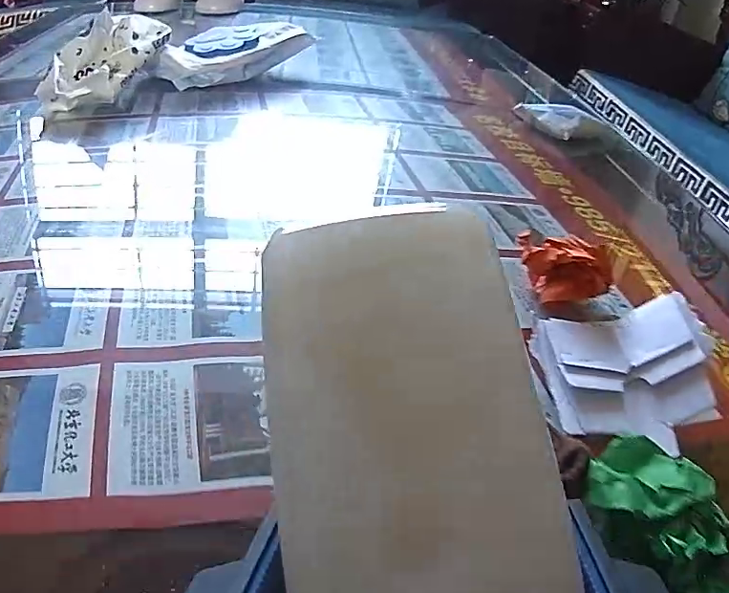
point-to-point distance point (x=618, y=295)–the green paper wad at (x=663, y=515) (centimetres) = 21.2
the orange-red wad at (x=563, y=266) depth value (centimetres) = 31.8
